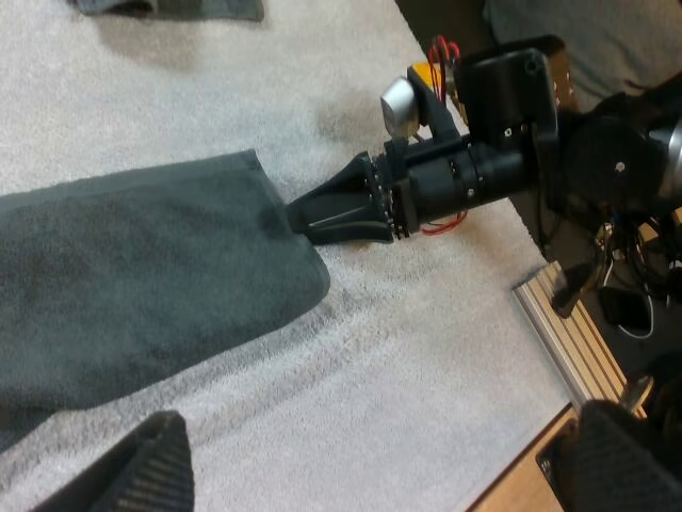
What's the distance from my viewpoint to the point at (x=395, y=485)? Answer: About 49.6 centimetres
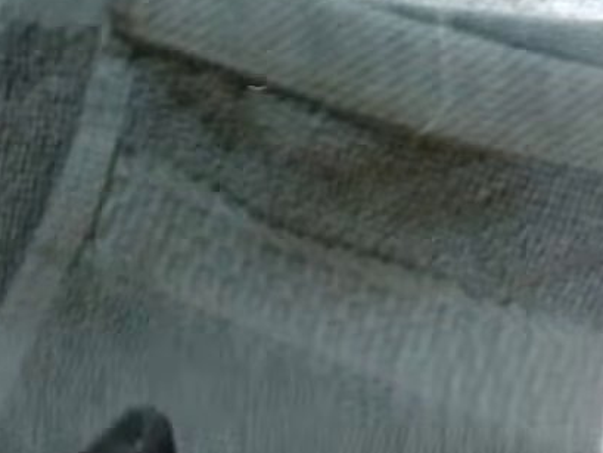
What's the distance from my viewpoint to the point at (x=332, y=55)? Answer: About 12.7 centimetres
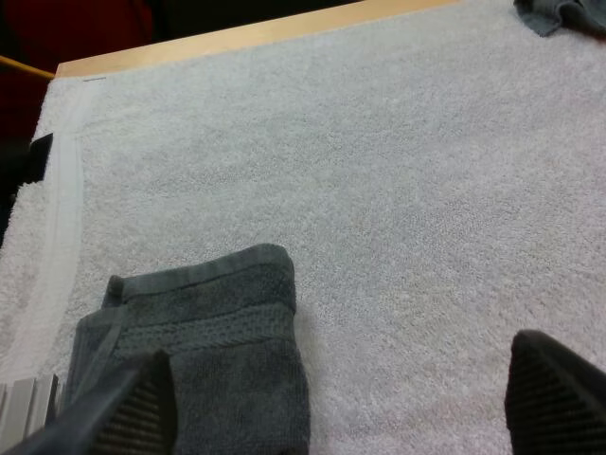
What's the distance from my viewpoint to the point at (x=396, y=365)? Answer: About 35.2 centimetres
